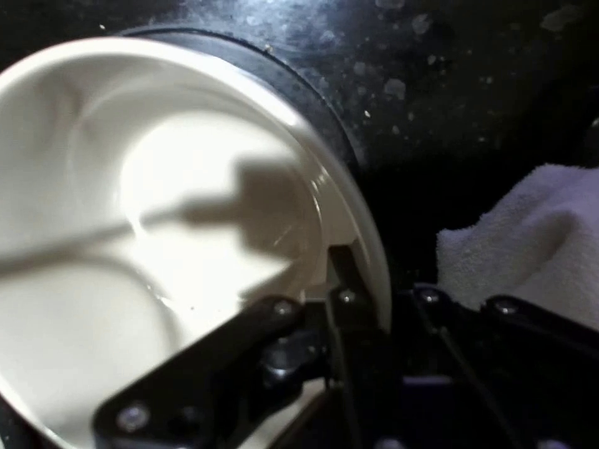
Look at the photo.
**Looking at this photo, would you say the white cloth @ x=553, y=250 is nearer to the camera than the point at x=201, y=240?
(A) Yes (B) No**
A

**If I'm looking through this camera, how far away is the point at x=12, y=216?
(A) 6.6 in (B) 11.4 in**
A

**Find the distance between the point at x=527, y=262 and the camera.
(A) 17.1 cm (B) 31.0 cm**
A

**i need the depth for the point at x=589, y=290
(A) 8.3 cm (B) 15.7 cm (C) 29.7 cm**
B

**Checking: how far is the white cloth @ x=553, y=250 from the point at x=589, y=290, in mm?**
17 mm

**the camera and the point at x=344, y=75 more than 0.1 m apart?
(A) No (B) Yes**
B

